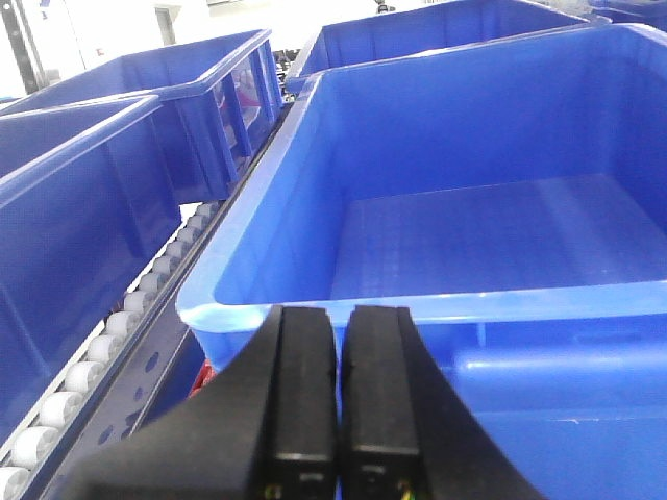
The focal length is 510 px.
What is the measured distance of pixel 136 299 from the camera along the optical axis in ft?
1.813

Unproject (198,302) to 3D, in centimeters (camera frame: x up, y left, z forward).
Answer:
(-3.2, 5.2, 21.7)

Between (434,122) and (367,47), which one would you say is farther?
(367,47)

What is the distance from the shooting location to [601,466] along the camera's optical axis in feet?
0.655

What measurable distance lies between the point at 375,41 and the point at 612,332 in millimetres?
849

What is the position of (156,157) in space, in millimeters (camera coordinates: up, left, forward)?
(84, 204, 640)

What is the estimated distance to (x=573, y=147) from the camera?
1.845 ft

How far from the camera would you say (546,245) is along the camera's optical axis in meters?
0.481

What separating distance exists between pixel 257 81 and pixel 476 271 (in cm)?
58.0

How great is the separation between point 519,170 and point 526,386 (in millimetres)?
445

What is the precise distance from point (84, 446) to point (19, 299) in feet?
0.449

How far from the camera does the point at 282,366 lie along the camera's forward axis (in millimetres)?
96

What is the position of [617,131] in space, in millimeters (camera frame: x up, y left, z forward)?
(95, -299, 528)

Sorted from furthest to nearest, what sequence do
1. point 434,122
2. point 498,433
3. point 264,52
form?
point 264,52, point 434,122, point 498,433

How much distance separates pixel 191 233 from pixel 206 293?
451 millimetres

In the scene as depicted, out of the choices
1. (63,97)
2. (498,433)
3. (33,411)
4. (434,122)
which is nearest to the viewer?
(498,433)

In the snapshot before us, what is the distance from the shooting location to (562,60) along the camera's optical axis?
0.521m

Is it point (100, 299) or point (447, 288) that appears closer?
point (447, 288)

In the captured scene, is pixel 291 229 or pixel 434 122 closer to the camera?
pixel 291 229

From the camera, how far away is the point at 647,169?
1.567 ft

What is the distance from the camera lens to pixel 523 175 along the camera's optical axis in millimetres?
588

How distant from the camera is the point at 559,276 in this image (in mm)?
440
